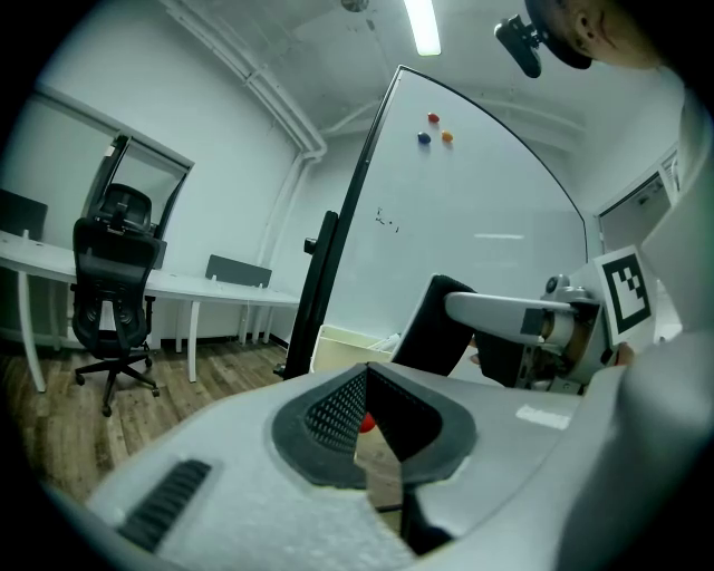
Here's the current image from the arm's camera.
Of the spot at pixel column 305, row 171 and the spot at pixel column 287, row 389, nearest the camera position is the spot at pixel column 287, row 389.
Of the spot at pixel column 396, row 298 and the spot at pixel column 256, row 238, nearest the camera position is the spot at pixel column 396, row 298.
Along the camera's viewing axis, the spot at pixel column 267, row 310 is 2.19m out.
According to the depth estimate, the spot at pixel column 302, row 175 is 2.13m from the camera.
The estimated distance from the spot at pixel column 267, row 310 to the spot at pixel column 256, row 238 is 1.01m.
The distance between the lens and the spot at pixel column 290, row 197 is 2.13m.
